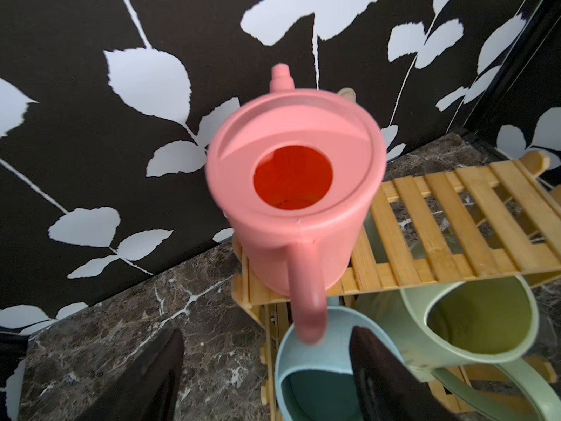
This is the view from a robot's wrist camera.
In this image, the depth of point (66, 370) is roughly 438 mm.
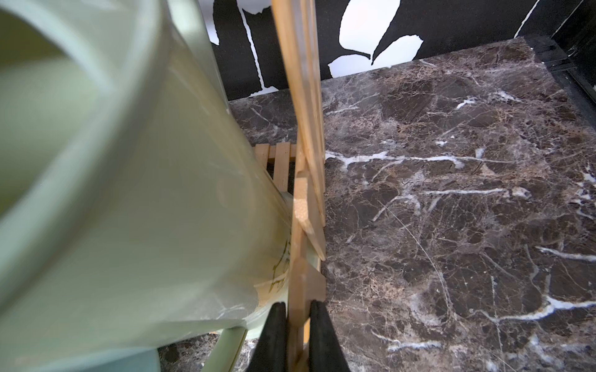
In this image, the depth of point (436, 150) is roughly 265 mm.
